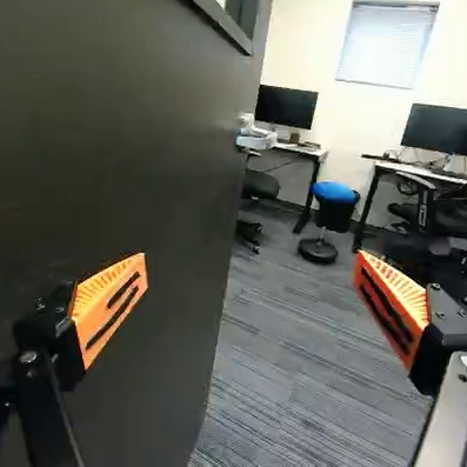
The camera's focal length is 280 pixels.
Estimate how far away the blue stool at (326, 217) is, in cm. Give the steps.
True span ≈ 62.7 cm
Endpoints: (312, 261), (338, 183)
Span in pixels = sqrt((338 - 312)^2 + (261 - 183)^2) = 82 px
Distance = focal length * true span / span in pixels = 280 * 62.7 / 82 = 214.1 cm
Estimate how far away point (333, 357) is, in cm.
132.4
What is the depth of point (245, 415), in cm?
101.3
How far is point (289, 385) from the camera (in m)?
1.154
